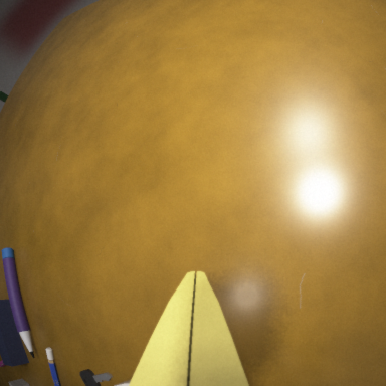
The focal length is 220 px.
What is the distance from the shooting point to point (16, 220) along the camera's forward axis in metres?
0.220

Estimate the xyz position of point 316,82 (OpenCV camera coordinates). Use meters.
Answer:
(0.075, -0.069, 0.110)

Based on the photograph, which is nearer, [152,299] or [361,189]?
[361,189]

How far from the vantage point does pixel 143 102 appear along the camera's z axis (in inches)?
6.42

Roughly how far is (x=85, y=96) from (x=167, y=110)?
0.123m

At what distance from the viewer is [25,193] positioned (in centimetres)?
22.0

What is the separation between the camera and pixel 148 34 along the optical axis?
0.194 metres

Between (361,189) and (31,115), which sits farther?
(31,115)

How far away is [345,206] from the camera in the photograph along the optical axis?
9.1 cm

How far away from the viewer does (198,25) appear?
166 mm

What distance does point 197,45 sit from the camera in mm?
158

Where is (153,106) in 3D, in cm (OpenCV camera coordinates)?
(-3.1, -6.5, 15.7)

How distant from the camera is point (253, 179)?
114mm

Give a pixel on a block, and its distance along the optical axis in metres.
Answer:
(10, 330), 0.177 metres

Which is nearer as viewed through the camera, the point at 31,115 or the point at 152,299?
the point at 152,299

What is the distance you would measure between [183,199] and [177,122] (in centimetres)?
5.4

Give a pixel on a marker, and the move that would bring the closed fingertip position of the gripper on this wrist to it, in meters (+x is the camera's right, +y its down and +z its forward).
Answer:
(16,297), offset (-0.205, 0.079, 0.081)

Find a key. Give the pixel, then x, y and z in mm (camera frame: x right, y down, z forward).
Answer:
[93, 378], at (-86, 149, 124)

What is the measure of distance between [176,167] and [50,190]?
145mm

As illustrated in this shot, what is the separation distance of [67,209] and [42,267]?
0.070 m
